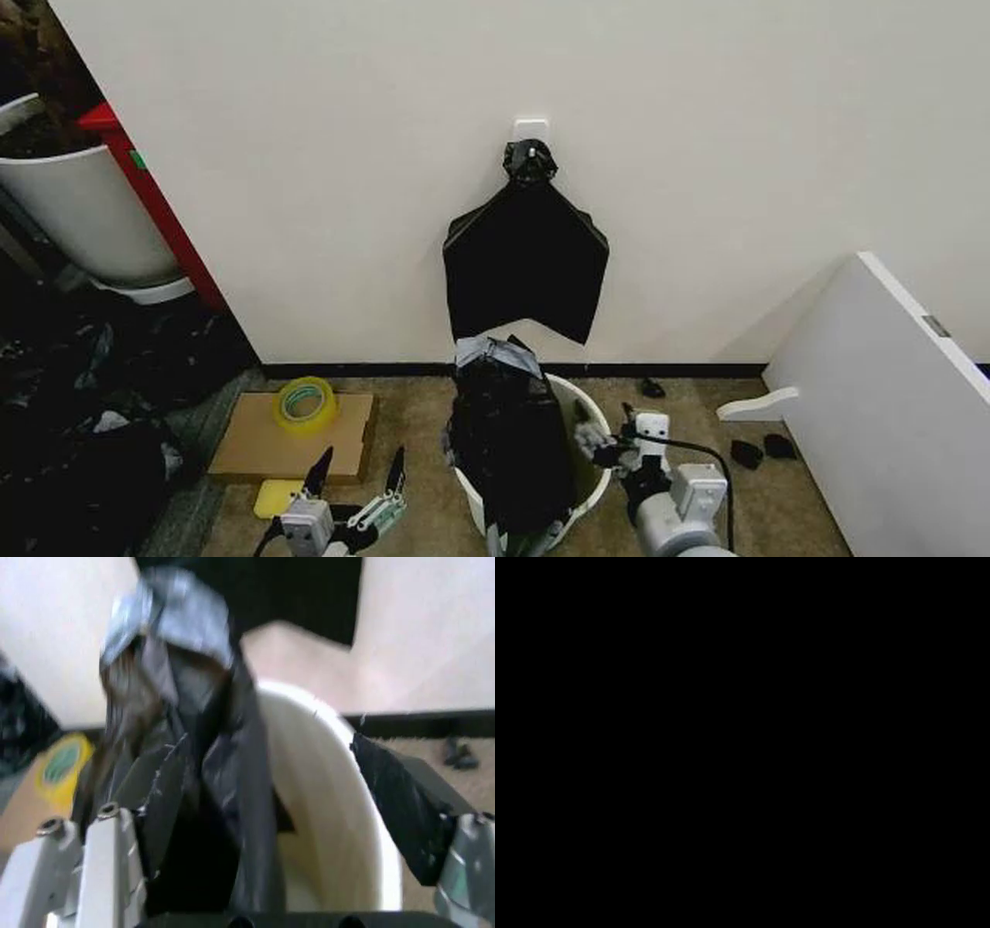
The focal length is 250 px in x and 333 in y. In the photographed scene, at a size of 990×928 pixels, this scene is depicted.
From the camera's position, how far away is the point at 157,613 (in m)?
0.233

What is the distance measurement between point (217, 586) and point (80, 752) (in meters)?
0.430

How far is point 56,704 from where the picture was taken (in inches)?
25.98

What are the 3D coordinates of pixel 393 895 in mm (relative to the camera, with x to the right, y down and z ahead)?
(88, 67, 144)

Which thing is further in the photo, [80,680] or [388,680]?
[80,680]

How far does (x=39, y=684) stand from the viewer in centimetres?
62.4

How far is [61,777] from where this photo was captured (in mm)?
547

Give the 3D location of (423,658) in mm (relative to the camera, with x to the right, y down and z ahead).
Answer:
(296, -104, 406)

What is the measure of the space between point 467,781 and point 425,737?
8.9 cm

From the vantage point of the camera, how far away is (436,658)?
1.319ft

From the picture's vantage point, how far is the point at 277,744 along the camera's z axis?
277 millimetres

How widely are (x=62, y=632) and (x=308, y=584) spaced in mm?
492

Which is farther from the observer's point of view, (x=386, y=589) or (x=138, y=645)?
(x=386, y=589)

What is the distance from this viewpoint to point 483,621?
35.9 centimetres

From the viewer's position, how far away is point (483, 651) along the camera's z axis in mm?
384

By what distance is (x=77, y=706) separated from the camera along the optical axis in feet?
2.129

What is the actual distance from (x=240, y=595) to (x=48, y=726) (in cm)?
73.2

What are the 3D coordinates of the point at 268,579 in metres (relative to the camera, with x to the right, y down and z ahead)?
(0.036, -0.173, 0.353)

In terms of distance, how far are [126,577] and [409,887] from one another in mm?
586

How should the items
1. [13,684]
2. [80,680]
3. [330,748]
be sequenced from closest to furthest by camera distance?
[330,748] < [80,680] < [13,684]

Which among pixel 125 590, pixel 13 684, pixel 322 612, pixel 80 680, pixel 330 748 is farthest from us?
pixel 13 684

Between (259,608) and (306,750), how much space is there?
0.216m

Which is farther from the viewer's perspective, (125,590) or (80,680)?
(80,680)
